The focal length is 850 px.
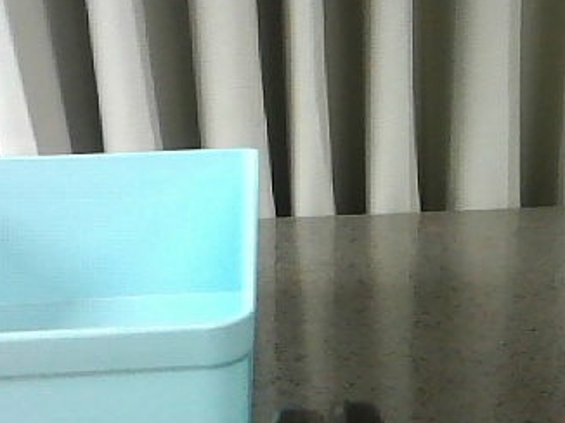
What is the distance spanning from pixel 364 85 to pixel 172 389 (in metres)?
0.527

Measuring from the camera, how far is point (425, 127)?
773mm

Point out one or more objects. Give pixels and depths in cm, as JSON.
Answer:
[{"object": "blue box", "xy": [23, 390], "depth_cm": 27.3}]

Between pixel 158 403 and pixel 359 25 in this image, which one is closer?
pixel 158 403

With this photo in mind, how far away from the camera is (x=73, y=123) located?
2.627 ft

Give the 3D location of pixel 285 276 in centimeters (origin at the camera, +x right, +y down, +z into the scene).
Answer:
(0.2, 4.8, 62.7)

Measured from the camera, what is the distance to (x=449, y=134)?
769 millimetres

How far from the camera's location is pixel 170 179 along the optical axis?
573mm

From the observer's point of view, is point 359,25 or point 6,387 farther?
point 359,25

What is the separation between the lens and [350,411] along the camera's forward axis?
0.361 feet

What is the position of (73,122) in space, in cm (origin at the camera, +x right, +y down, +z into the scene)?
(-19.0, -8.1, 80.0)

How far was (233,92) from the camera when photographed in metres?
0.757

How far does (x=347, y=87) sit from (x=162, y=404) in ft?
1.737

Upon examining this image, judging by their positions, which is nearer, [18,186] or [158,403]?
[158,403]

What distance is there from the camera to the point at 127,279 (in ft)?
1.928

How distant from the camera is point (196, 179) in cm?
57.3

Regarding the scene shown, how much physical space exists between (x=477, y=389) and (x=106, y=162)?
0.930 ft

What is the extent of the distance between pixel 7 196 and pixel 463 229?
364 mm
